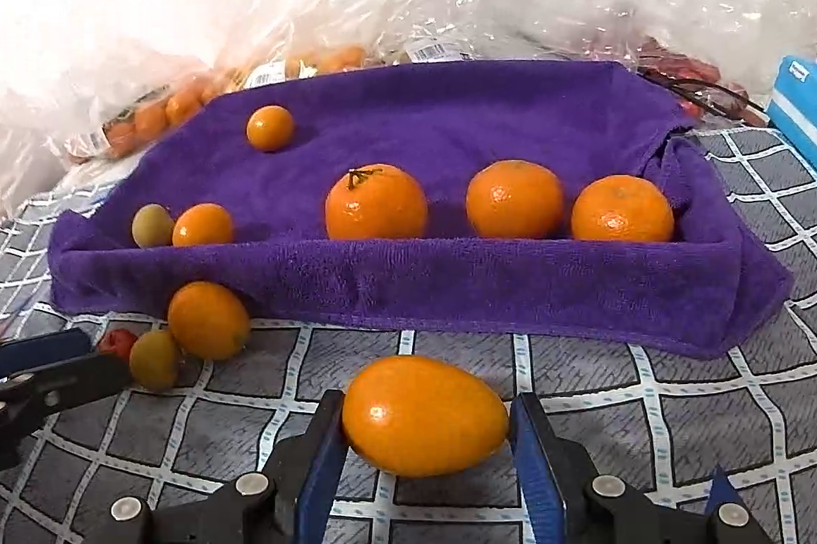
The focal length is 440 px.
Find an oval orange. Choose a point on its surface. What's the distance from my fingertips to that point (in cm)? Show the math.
Where the fingertips would meet: at (433, 412), depth ≈ 12.9 cm
Oval orange: at (426, 425), depth ≈ 9.8 cm
Forward = object depth − fingertip depth = 9.8 − 12.9 = -3.1 cm
Right of the fingertips ≈ -0.2 cm
Down from the fingertips ≈ -0.6 cm
Straight-line distance = √(forward² + right² + down²) = √((-3.1)² + (-0.2)² + (-0.6)²) = 3.2 cm
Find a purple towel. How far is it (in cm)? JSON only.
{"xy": [422, 299], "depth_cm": 15.4}
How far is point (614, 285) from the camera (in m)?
0.136
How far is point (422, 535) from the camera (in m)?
0.109
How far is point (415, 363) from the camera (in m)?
0.111
